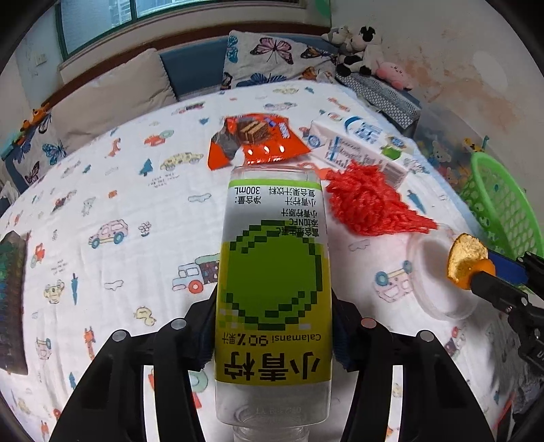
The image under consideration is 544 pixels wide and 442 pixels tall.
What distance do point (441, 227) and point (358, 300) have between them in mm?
140

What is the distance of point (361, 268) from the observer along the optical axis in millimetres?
153

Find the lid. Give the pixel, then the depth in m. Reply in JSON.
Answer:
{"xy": [432, 269], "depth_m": 0.151}

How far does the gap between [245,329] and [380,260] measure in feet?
0.417

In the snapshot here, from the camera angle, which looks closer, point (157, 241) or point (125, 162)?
point (157, 241)

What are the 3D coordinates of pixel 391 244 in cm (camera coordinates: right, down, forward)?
(10.6, 1.2, 16.4)

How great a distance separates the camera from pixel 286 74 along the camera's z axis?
784 millimetres

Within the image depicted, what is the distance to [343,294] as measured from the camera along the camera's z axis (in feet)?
0.466

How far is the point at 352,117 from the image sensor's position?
0.202 meters

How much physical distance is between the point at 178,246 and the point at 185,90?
1005 mm

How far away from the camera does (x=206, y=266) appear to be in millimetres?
151

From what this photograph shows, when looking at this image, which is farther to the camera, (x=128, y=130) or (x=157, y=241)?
(x=128, y=130)

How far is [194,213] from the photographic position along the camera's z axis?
175 millimetres

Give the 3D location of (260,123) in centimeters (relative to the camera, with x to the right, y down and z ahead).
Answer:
(-1.2, -11.7, 20.6)

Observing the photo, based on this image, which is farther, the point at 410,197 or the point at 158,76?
the point at 158,76

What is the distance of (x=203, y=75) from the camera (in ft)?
2.514

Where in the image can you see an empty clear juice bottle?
[272, 272]

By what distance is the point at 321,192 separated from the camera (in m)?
0.108

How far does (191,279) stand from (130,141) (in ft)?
0.814
